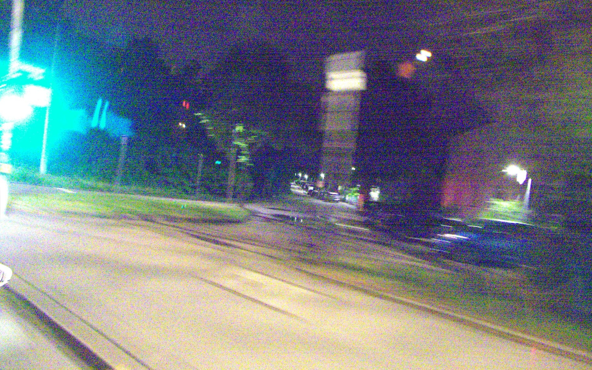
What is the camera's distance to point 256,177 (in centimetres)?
5066

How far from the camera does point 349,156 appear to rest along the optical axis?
2737cm

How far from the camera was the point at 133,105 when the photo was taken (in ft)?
103

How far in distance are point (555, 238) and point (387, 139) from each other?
25.7 meters

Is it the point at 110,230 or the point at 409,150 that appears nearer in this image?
the point at 110,230

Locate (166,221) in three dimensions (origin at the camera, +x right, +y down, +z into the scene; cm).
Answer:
(-420, 87, 979)

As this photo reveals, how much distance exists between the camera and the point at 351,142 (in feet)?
96.4

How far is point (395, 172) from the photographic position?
32447 millimetres

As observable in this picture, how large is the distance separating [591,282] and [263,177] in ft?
155

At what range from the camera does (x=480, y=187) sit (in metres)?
23.8

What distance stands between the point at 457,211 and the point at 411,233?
1202 centimetres

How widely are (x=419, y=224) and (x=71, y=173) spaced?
2538 cm

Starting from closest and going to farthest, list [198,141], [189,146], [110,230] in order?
[110,230], [189,146], [198,141]

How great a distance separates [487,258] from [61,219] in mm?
12322

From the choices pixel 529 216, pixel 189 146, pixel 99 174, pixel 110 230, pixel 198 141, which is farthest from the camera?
pixel 198 141

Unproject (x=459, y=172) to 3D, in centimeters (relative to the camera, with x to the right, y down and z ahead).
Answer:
(1434, -176, 2684)

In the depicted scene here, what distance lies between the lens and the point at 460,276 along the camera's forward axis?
6812 millimetres

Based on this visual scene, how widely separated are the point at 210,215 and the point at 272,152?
40.3 m

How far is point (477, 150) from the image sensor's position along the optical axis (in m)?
24.9

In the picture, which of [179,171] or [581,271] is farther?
[179,171]

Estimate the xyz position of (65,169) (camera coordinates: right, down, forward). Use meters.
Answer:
(-18.10, -1.76, 23.77)

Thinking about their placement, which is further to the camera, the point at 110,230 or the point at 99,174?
the point at 99,174

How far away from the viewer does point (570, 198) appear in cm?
486
